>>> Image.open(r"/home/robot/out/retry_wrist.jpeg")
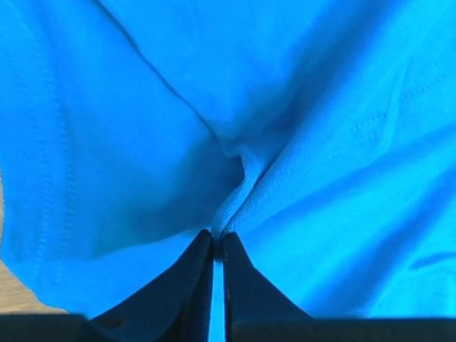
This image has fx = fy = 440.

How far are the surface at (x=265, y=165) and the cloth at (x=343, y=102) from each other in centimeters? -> ~3.4cm
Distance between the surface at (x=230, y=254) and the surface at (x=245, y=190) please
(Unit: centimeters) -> ~4.5cm
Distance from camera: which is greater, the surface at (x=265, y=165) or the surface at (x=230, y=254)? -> the surface at (x=265, y=165)
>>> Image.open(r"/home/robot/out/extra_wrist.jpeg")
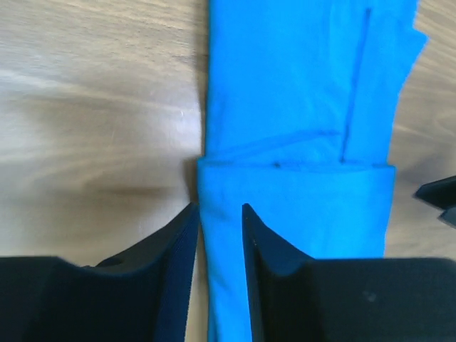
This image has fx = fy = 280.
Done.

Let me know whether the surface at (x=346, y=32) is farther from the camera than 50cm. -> no
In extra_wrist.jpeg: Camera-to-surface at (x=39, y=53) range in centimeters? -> ~13.2cm
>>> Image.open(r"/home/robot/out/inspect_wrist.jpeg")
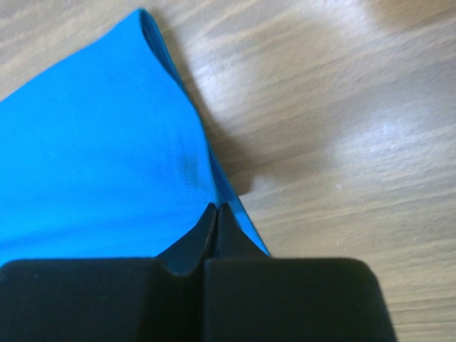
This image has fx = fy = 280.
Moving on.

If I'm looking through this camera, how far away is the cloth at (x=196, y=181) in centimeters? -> ~17.4cm
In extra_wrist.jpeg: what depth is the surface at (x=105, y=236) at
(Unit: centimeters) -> ~16.2cm
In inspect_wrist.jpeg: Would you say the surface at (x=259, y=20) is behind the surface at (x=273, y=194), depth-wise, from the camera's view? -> no
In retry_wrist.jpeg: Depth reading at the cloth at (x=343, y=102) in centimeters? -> ~14.8cm
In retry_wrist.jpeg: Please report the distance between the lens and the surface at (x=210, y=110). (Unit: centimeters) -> ~14.4cm
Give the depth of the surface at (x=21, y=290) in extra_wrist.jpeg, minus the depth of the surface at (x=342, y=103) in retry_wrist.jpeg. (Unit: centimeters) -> -11.7cm
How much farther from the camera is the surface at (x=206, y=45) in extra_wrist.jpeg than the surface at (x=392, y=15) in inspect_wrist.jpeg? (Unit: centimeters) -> 4.3cm
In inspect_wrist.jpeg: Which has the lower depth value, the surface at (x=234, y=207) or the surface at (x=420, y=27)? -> the surface at (x=420, y=27)
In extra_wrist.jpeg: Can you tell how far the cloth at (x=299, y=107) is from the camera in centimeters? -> ~20.7cm
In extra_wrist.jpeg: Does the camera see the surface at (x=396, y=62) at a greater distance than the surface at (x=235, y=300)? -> yes
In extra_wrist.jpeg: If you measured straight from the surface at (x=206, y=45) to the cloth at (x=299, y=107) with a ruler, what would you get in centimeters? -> ~8.1cm
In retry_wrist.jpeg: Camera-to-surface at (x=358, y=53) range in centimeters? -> ~14.2cm
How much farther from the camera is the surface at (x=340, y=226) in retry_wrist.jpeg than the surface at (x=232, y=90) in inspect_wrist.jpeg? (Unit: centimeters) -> 2.9cm
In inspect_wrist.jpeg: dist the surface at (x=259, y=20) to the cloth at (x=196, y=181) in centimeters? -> ~9.5cm
